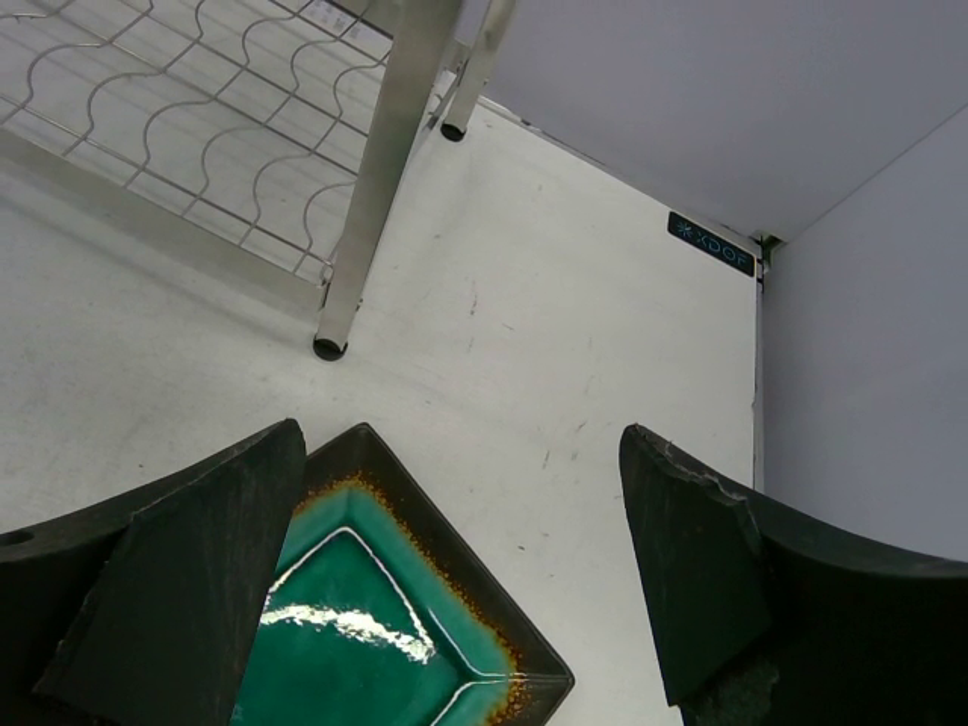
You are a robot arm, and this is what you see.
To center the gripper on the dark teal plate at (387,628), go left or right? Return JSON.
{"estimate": "left"}
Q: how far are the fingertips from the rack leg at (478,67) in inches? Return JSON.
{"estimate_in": 17.0}
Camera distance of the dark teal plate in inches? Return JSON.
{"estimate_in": 13.5}
